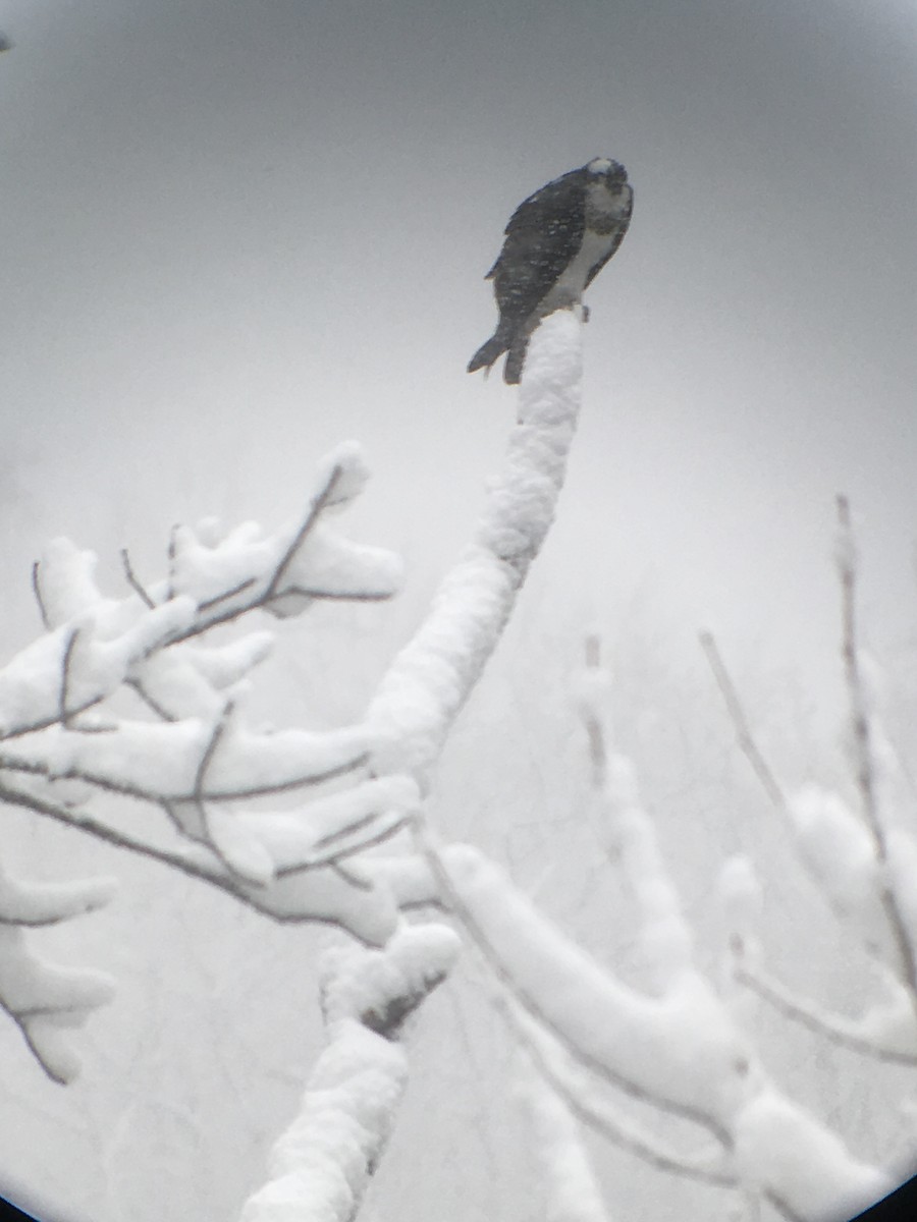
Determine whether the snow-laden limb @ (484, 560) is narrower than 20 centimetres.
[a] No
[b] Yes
b

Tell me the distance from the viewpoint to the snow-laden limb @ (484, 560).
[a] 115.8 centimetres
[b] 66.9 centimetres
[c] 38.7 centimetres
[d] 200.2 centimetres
d

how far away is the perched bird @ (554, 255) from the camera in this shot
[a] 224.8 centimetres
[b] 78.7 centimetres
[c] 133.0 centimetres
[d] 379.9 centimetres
a

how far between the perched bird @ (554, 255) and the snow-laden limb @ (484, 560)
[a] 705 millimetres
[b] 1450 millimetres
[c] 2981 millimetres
a

